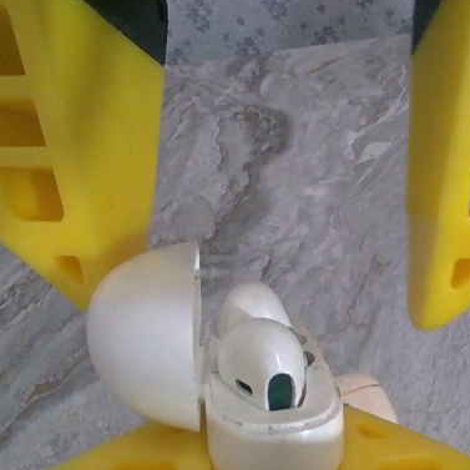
[request] The earbud @ (261,353): how wide? Roughly is fine.
[reply] Just about 13 mm.
[request] Could you estimate how far the earbud @ (261,353) is from the camera? Roughly is fine.
[reply] 67 mm, roughly.
